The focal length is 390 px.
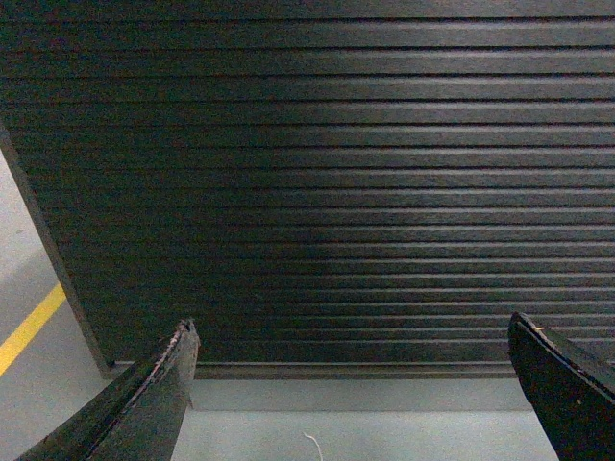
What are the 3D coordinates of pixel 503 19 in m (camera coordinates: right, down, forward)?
(0.165, -0.193, 0.340)

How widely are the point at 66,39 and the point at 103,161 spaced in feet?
0.377

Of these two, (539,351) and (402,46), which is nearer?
(539,351)

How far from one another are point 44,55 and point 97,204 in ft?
0.497

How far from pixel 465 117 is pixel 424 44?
0.268 feet

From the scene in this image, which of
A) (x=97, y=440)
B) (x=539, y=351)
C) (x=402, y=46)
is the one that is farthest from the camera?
(x=402, y=46)

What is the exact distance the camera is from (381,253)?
0.457 meters

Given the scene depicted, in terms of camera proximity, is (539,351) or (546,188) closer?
(539,351)

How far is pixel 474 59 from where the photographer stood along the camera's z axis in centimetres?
35.2

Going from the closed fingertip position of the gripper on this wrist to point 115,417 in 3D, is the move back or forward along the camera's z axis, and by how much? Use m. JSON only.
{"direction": "back", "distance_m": 0.033}

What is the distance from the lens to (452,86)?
36.4 cm

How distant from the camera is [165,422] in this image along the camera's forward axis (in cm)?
8.2

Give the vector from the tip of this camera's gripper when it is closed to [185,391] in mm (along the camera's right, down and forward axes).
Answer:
(-39, 14, -11)

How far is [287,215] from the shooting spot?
0.432 metres

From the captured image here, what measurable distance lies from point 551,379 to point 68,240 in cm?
50.5

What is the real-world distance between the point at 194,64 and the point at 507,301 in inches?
17.97

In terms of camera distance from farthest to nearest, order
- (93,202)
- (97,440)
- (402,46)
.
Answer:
(93,202) > (402,46) > (97,440)

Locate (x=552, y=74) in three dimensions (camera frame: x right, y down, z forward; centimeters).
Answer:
(22.1, -15.3, 36.1)

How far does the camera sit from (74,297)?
0.498m

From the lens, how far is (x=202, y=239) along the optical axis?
1.475 feet

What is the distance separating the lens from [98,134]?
390 mm

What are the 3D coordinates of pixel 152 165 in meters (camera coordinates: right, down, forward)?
(-0.174, -0.075, 0.404)

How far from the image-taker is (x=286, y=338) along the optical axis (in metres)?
0.525

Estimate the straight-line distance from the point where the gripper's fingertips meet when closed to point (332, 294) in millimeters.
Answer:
392

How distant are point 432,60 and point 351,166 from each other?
12.4 cm

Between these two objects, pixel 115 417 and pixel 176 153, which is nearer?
pixel 115 417

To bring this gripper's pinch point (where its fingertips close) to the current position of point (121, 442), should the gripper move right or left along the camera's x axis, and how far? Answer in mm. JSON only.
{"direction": "left", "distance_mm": 43}
